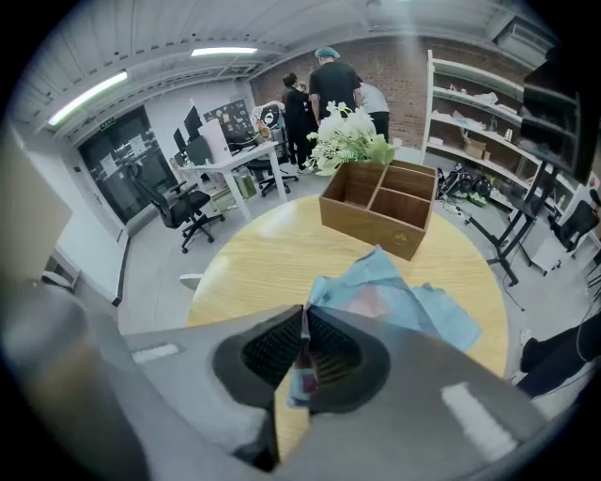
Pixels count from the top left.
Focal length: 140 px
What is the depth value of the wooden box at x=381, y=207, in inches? Estimated at 9.5 inches.
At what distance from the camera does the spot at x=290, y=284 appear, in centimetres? 22.8 centimetres, roughly.
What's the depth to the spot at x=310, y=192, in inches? It's 75.1 inches away.
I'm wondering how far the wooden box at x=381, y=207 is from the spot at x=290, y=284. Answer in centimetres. It's about 21.5 centimetres.
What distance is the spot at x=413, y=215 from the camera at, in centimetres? 20.9 centimetres.
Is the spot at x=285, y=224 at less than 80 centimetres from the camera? Yes.
